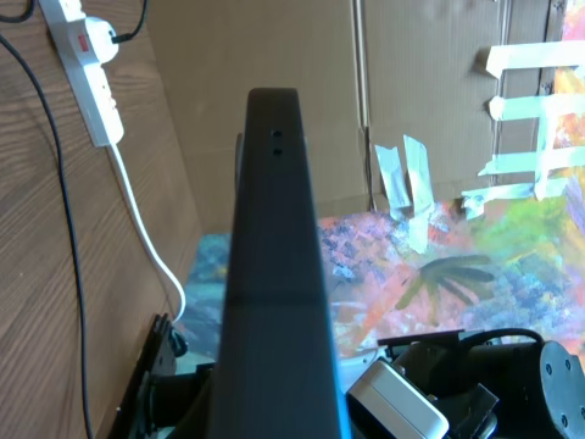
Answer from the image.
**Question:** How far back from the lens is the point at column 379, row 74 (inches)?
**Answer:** approximately 34.5 inches

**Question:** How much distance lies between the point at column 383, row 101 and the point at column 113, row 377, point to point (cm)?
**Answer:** approximately 75.9 centimetres

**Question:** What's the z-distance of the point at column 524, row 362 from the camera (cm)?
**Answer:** approximately 23.6 centimetres

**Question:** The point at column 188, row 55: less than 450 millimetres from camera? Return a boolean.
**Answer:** false

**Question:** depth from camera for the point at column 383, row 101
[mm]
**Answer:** approximately 904 millimetres

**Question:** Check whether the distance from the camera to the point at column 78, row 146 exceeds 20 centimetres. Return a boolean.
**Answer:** true

